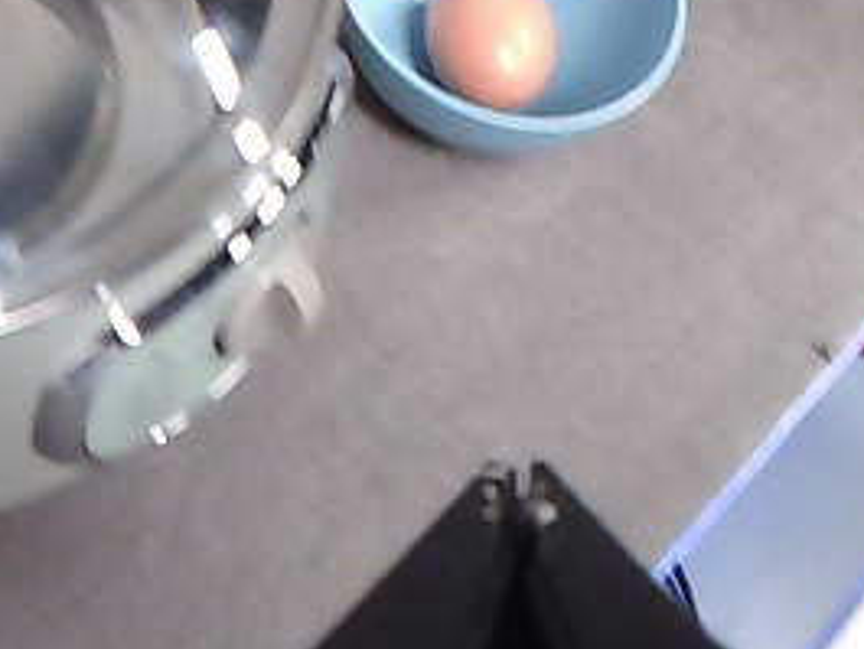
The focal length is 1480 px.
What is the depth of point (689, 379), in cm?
49.1
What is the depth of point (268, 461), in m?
0.443
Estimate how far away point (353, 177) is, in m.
0.492
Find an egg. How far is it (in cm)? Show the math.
Location: (487, 14)
Endpoints: (425, 34), (555, 34)
Span in pixels = 555 − 425 = 130 px
True span ≈ 4.4 cm
Distance = focal length × true span / span in pixels = 1480 × 4.4 / 130 = 50.1 cm
